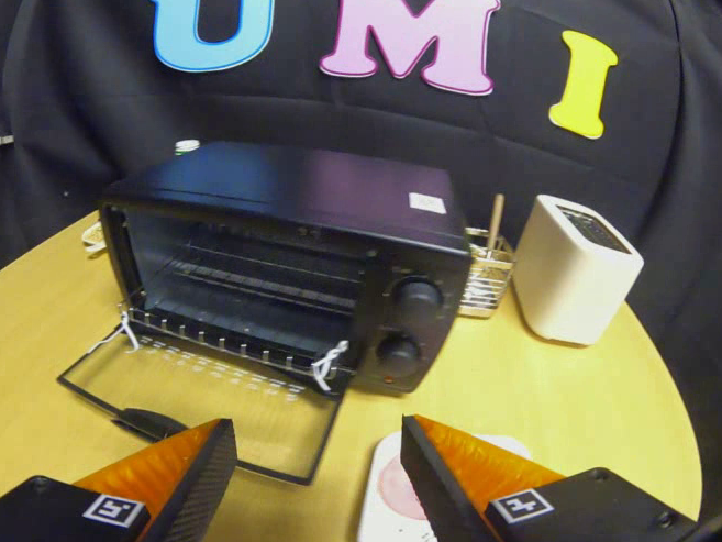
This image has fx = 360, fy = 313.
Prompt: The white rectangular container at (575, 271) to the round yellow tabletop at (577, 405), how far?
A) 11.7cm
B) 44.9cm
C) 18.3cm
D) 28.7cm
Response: C)

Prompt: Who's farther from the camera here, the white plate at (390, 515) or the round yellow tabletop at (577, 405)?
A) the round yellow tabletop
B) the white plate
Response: A)

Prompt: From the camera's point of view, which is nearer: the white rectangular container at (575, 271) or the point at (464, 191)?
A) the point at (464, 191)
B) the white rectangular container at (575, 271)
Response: B)

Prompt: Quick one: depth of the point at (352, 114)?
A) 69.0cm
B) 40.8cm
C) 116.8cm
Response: A)

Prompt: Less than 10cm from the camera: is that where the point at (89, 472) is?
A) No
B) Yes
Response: A)

